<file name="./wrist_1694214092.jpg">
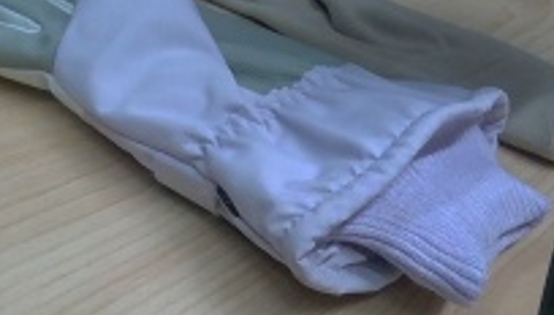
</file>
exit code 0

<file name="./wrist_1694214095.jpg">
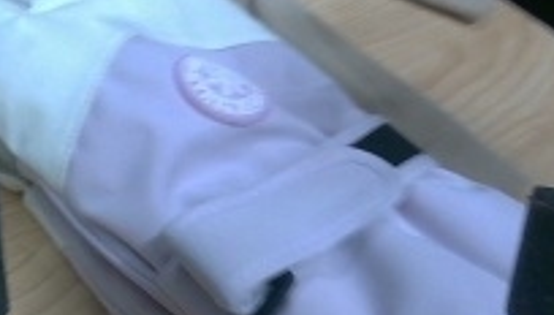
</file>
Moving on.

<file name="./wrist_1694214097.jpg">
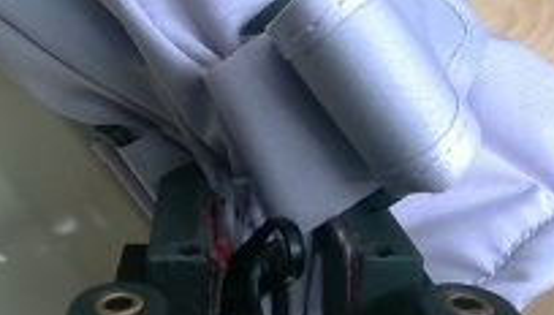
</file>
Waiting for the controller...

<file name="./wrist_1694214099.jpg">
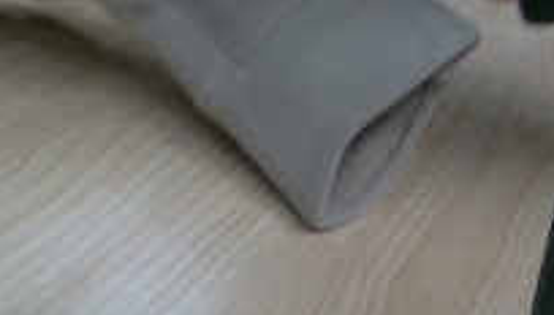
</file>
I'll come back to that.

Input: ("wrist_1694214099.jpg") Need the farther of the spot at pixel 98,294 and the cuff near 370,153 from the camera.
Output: the cuff near 370,153
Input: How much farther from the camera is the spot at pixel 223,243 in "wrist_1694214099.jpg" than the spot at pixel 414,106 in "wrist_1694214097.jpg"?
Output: 4 inches
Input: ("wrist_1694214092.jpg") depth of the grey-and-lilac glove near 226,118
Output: about 8 inches
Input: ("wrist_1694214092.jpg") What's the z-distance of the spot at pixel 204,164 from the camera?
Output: about 7 inches
